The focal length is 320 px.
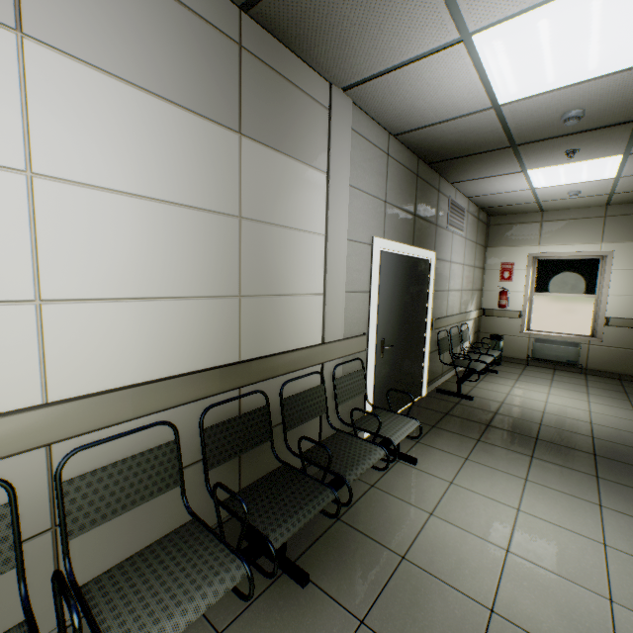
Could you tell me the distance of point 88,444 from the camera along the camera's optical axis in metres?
1.43

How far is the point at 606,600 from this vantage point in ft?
5.78

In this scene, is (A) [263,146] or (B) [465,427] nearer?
(A) [263,146]

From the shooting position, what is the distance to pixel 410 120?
10.0ft

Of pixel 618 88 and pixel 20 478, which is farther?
pixel 618 88

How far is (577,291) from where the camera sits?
652 cm

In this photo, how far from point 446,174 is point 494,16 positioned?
2832mm

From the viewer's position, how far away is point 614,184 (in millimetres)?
4812

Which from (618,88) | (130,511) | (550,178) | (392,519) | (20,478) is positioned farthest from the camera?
(550,178)

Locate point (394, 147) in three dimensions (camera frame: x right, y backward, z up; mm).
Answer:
(855, -3484, 1857)

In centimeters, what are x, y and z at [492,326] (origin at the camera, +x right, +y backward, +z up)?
(410, -740, -24)

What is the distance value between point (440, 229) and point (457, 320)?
1.87 meters

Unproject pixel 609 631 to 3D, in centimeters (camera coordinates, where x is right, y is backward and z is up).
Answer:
(149, -160, -160)

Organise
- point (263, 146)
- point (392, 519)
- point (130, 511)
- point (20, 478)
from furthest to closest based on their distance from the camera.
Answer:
point (392, 519) > point (263, 146) > point (130, 511) > point (20, 478)

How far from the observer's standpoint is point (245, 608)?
1665 mm

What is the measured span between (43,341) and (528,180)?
5912 millimetres

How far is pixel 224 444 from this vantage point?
1958 mm

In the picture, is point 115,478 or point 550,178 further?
point 550,178

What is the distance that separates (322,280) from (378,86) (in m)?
1.61

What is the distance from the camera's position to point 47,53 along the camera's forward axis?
1243 mm

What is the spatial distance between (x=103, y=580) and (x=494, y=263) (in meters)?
8.10

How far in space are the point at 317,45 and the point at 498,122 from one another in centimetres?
198

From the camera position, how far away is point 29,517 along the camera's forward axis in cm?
133
